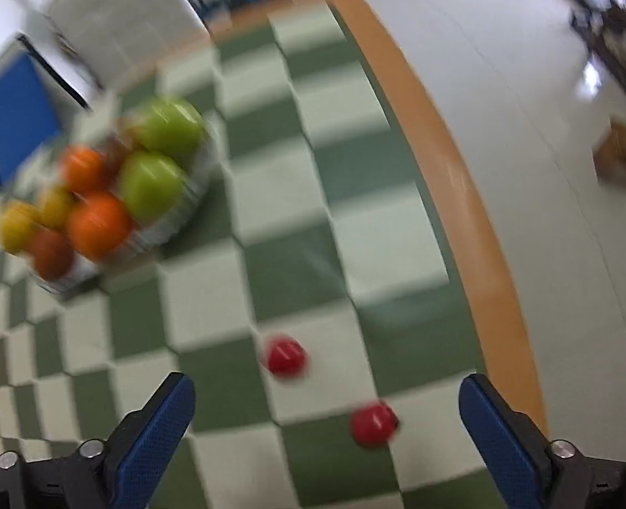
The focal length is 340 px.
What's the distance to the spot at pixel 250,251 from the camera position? About 28.5 centimetres.
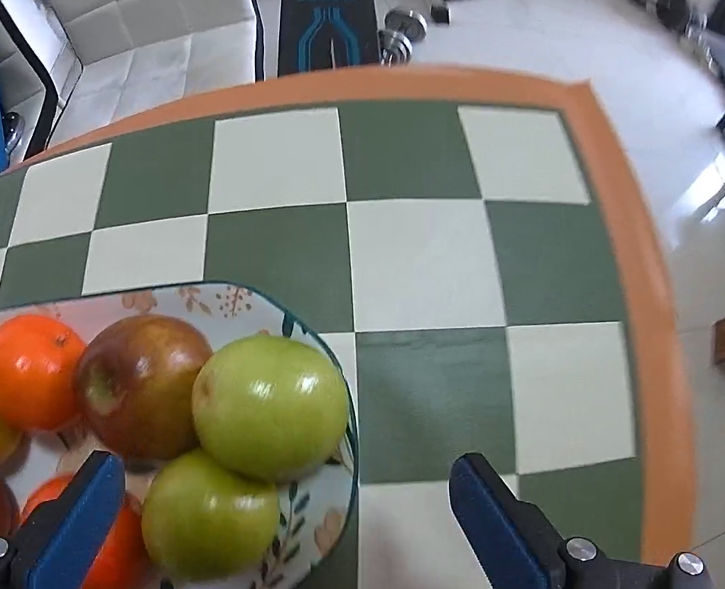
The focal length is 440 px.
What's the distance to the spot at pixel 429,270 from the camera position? About 22.9 centimetres.
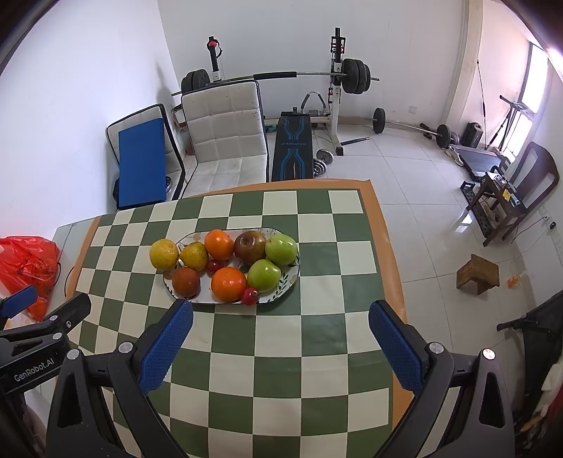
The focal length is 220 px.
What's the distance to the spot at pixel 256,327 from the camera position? About 36.0 centimetres.
